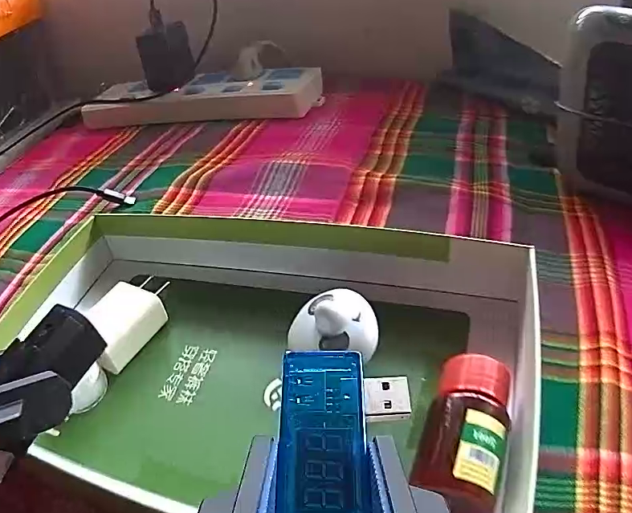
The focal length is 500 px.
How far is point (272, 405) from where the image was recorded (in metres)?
0.198

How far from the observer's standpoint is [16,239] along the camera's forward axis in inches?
13.22

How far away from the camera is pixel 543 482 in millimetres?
159

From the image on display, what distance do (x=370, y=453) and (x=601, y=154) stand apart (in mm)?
265

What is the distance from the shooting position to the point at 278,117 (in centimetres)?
43.5

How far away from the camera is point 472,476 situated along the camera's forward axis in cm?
13.4

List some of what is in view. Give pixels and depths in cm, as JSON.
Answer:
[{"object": "red-lidded jar", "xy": [463, 432], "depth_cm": 14.5}, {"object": "blue translucent USB meter", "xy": [322, 445], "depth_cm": 11.3}]

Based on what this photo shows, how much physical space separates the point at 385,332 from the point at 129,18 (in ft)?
1.719

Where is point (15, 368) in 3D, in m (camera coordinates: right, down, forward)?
(-0.104, 0.035, 0.145)

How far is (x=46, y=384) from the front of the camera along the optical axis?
0.449 feet

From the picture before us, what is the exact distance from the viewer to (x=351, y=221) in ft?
0.978

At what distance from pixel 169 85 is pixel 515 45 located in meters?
0.333

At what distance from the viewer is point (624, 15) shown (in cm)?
23.0

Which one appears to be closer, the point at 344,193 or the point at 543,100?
the point at 344,193

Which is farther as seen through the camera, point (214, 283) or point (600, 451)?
point (214, 283)

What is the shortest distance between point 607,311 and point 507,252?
7.2 cm

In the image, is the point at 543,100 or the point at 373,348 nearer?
the point at 373,348

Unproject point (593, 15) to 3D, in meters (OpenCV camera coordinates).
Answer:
(0.166, -0.155, 0.244)
